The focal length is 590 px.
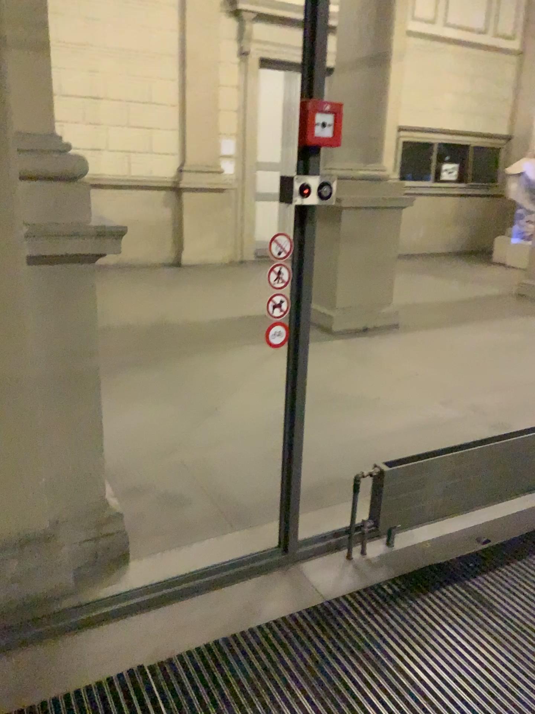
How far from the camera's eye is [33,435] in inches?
81.6

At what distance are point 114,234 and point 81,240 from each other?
0.37ft

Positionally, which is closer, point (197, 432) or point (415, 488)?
point (415, 488)

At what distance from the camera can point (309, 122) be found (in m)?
1.89

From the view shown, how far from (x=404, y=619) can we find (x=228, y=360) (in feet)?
9.89

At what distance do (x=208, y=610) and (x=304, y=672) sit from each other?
42 centimetres

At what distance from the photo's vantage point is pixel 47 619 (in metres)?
2.01

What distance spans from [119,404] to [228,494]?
1.30m

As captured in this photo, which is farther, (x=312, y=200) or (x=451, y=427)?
(x=451, y=427)

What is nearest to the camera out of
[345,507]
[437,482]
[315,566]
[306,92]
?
[306,92]

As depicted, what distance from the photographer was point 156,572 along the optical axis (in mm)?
2289

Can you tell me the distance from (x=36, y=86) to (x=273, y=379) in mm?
2893

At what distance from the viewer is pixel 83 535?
2246 mm

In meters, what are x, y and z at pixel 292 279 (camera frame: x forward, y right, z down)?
(2.08, 0.09, -0.25)

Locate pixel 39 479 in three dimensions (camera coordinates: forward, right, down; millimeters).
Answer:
(2125, -817, 469)

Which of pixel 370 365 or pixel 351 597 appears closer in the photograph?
pixel 351 597

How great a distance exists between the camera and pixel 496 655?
1.96m

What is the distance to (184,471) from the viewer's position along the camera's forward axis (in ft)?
10.2

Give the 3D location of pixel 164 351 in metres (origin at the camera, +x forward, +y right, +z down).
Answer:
(4.99, -0.86, 0.02)

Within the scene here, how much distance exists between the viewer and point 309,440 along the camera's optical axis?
11.3 feet

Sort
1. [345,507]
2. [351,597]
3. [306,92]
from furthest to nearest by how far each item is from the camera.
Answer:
[345,507], [351,597], [306,92]

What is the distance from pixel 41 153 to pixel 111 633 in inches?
63.0

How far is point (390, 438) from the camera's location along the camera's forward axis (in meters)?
3.54
